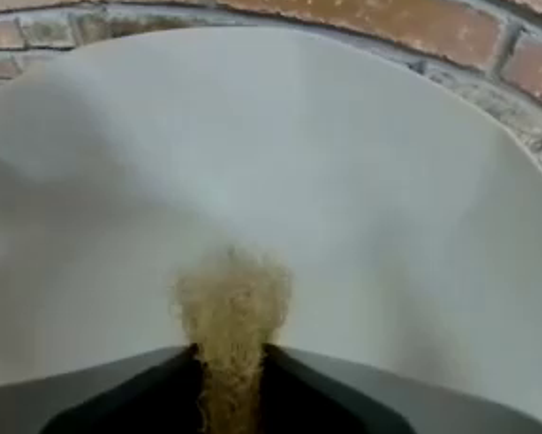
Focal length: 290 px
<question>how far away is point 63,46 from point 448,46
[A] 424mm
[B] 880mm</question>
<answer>[A]</answer>
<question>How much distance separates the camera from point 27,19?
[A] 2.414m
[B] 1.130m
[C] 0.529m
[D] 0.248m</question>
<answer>[D]</answer>
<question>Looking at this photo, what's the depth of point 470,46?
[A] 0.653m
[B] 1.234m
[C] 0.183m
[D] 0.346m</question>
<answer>[C]</answer>
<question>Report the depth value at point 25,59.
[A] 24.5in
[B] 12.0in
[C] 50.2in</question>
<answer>[B]</answer>
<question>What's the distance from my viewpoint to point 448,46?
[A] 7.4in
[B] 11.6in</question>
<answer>[A]</answer>
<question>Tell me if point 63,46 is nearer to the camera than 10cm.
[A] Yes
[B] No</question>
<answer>[B]</answer>
